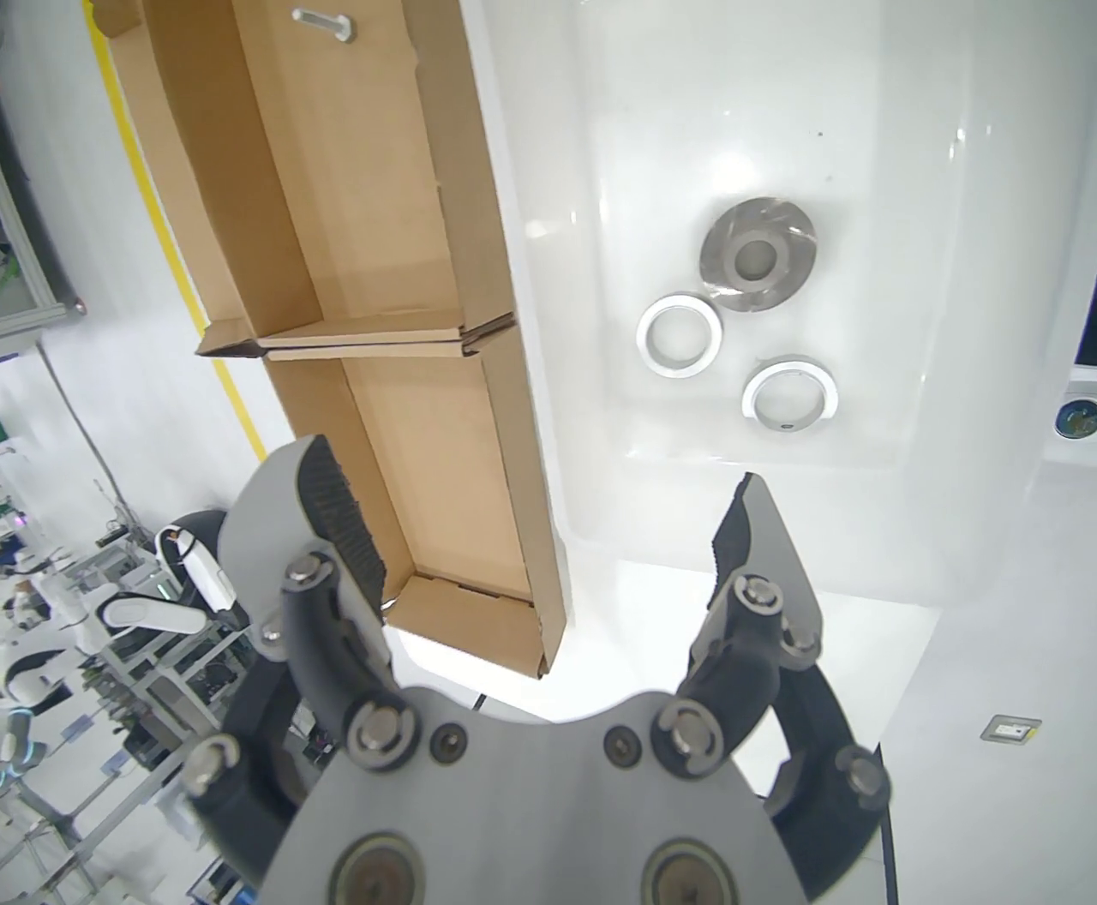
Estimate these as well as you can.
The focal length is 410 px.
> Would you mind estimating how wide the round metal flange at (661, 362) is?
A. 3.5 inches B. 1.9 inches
B. 1.9 inches
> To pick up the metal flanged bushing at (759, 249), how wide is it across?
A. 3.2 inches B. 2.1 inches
B. 2.1 inches
